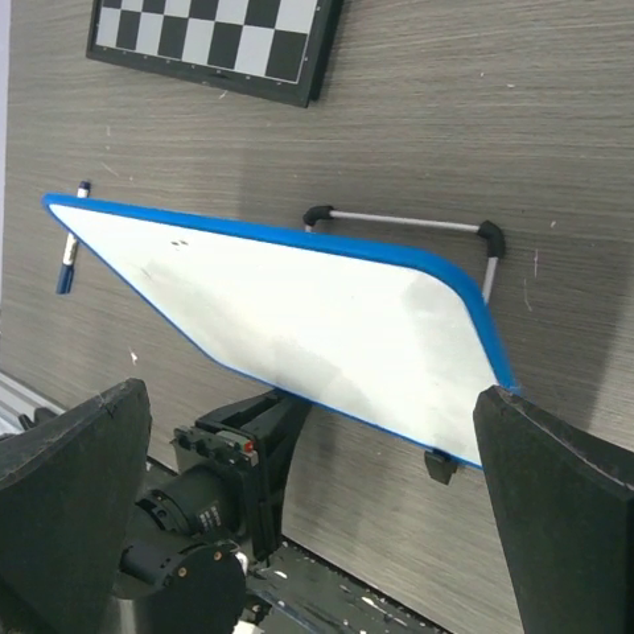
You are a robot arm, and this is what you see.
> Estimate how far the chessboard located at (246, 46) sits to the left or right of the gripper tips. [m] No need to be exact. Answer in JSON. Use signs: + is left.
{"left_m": 0.06}
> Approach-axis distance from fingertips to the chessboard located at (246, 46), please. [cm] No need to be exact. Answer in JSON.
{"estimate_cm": 38}
